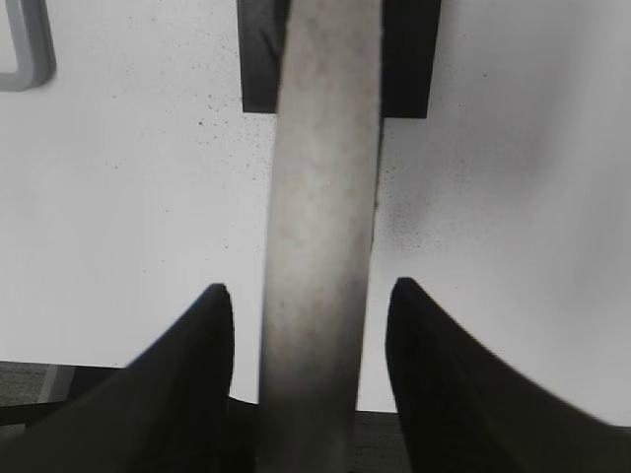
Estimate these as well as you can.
the depth at the handle at 321,227?
=> Looks like 7.4 cm.
What depth would a depth sensor at the camera report for the point at 561,66?
=> Maybe 19.8 cm.
Compute the depth of the point at 347,296 in camera coordinates.
=> It's about 7.9 cm away.
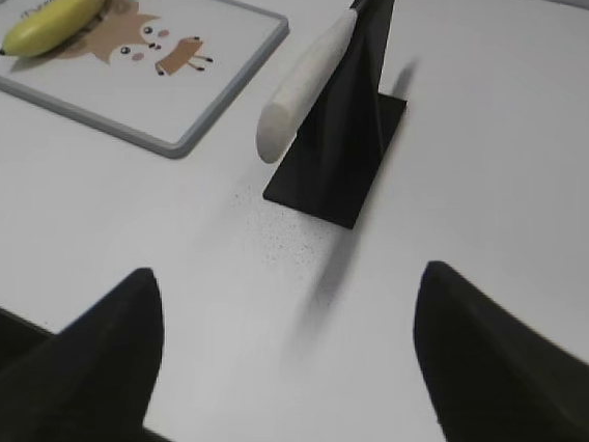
the depth at the white handle at 300,83?
=> Looks like 27.1 cm.
What depth would a depth sensor at the camera report for the grey-rimmed cutting board at 186,140?
=> Maybe 43.7 cm.
Compute the depth of the black stand at 341,166 in camera coordinates.
=> It's about 41.5 cm away.
